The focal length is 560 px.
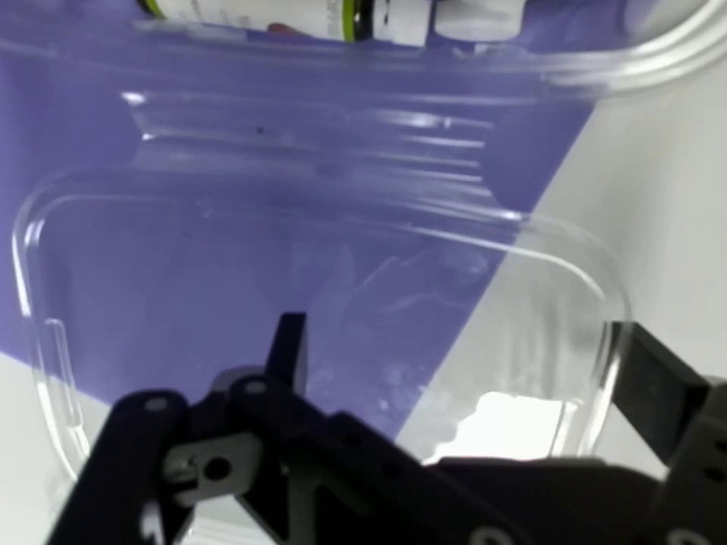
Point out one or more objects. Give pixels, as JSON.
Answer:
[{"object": "clear lid", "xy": [360, 303]}]

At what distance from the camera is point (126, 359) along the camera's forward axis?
19.8 centimetres

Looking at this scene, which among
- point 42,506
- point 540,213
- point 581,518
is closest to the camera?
point 581,518

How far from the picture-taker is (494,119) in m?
0.166

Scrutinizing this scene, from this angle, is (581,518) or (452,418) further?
(452,418)

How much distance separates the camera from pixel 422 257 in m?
0.177

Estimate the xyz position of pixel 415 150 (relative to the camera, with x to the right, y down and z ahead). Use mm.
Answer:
(16, -37, 170)

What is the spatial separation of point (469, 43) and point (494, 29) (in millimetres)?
14

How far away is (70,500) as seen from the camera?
0.084m

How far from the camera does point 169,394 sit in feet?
0.363

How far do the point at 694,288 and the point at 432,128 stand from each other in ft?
0.308

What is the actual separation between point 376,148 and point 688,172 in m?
0.092

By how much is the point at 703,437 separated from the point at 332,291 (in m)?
0.113

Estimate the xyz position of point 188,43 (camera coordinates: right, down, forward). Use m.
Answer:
(-0.054, -0.070, 0.169)

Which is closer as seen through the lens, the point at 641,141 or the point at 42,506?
the point at 641,141

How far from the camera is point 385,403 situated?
19.0 centimetres

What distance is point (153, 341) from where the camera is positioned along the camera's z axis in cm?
19.4

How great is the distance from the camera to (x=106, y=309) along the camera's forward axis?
194mm
